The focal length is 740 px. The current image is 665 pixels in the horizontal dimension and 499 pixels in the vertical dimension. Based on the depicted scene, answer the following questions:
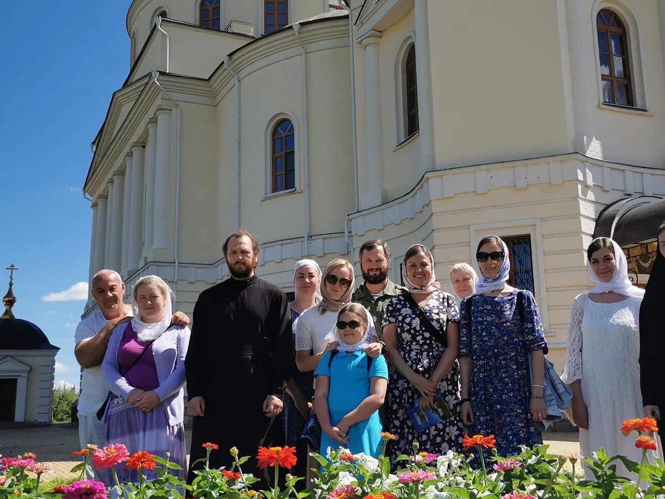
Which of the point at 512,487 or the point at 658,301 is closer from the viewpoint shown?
the point at 512,487

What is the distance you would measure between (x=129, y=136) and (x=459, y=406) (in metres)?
19.5

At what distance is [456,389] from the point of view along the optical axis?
452 centimetres

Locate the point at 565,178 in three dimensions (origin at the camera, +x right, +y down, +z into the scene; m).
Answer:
(3.59, -1.09, 11.28)

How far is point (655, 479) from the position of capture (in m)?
1.99

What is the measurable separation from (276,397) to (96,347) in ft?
3.80

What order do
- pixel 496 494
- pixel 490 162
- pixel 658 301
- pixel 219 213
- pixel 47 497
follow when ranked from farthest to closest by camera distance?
pixel 219 213 > pixel 490 162 > pixel 658 301 > pixel 47 497 > pixel 496 494

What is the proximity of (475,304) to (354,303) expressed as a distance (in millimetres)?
815

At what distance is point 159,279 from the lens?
428cm

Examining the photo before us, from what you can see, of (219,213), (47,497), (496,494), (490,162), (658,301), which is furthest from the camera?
(219,213)

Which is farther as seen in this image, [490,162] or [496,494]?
[490,162]

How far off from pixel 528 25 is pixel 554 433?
6450 millimetres

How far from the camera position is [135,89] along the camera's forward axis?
70.7ft

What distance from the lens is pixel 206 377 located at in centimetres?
432

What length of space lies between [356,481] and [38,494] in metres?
1.17

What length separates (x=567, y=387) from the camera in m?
4.47

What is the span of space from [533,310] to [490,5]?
9.09m

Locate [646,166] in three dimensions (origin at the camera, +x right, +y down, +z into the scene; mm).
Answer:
(5252, -1382, 12185)

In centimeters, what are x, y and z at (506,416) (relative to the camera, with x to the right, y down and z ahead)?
(103, 98, 435)

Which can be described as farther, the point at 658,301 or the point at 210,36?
the point at 210,36

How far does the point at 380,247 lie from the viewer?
15.0 feet

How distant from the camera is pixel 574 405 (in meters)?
4.54

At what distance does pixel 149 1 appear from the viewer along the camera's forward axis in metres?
24.5
